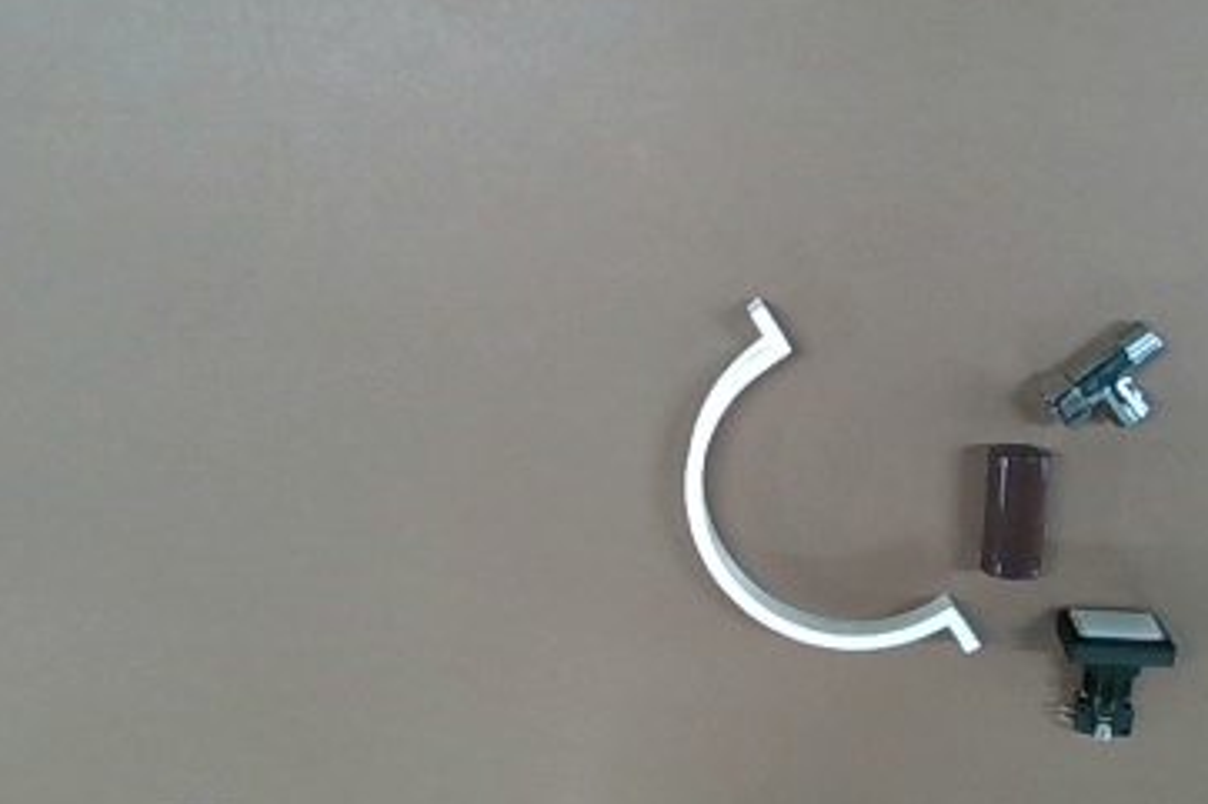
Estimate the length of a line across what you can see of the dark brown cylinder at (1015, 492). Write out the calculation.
True size ≈ 6.4 cm
Edges: (1010, 579), (1019, 446)
Apparent size = √((1019 − 1010)² + (579 − 446)²) = 133 px
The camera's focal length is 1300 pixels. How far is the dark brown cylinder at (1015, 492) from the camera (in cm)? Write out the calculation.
Depth = focal length × true size / apparent size = 1300 × 6.4 / 133 = 62.6 cm
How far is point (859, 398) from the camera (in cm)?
63.4
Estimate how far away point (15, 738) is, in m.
0.682
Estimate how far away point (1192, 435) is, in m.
0.631
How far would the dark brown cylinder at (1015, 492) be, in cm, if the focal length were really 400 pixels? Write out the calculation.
Depth = focal length × true size / apparent size = 400 × 6.4 / 133 = 19.2 cm
